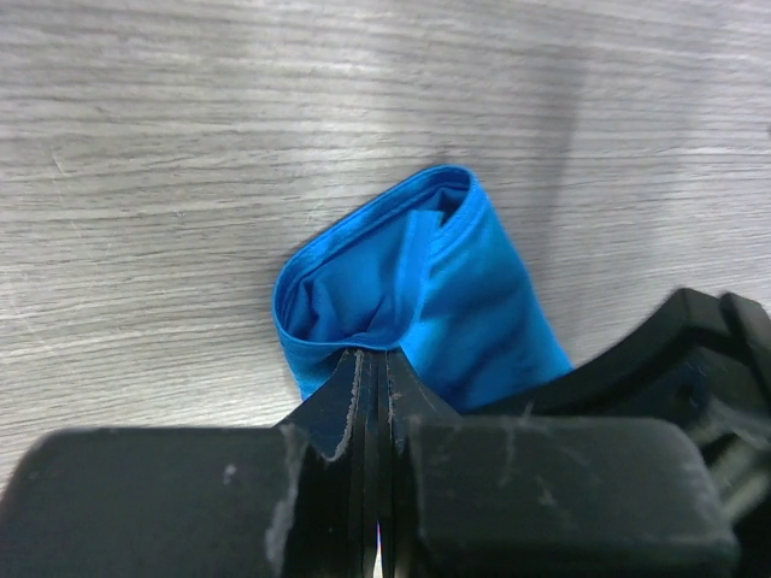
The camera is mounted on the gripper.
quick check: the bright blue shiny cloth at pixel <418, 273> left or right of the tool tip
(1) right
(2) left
1

